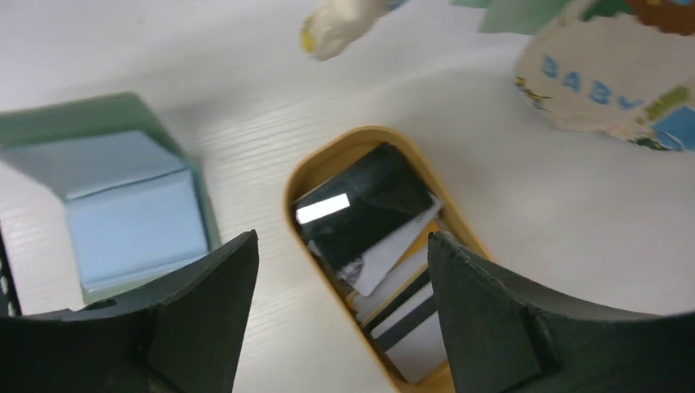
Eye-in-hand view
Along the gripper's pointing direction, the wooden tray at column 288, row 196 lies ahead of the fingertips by 6.7 centimetres.
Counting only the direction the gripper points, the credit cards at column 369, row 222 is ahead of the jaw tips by 6.0 centimetres.
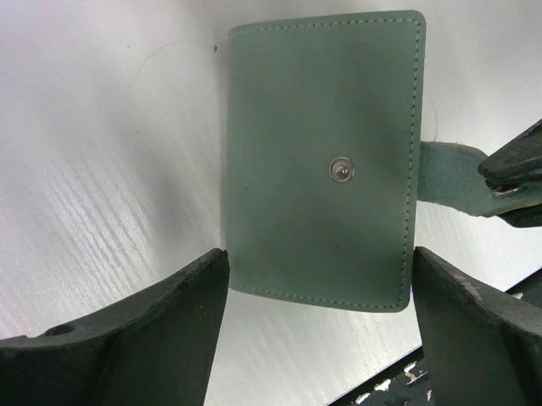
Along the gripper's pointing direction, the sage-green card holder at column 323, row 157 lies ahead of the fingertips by 1.9 centimetres.
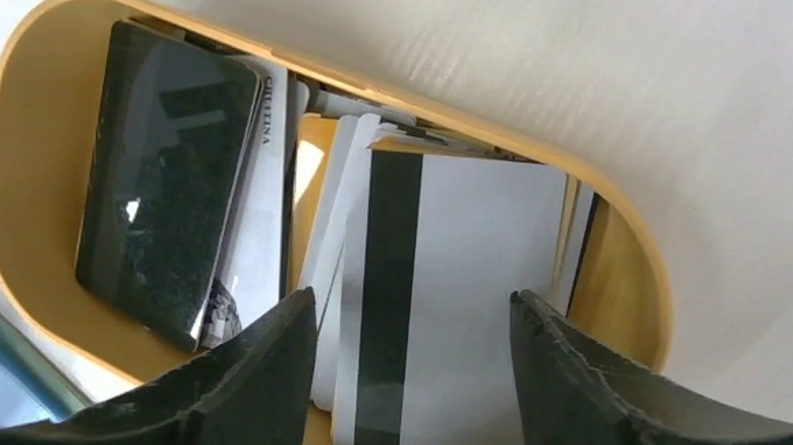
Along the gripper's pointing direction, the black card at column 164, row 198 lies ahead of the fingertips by 3.4 centimetres.
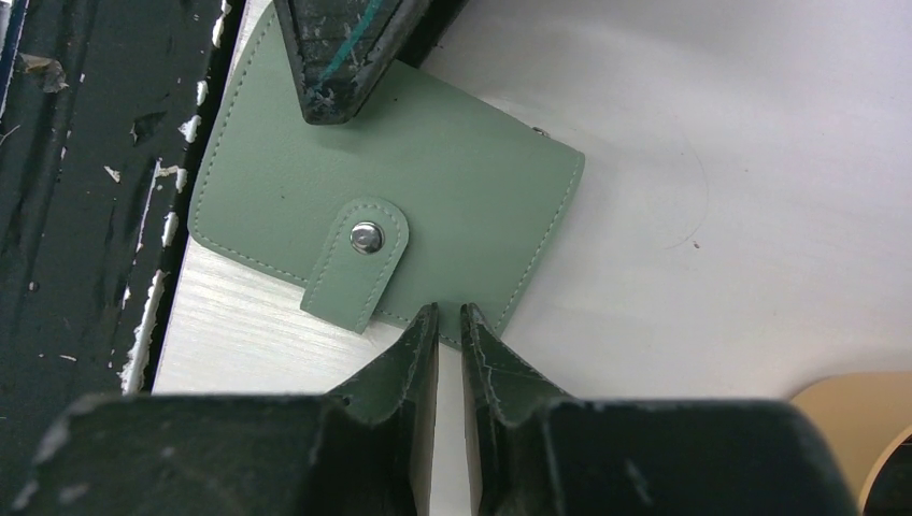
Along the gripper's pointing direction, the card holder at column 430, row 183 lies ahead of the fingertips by 2.5 centimetres.
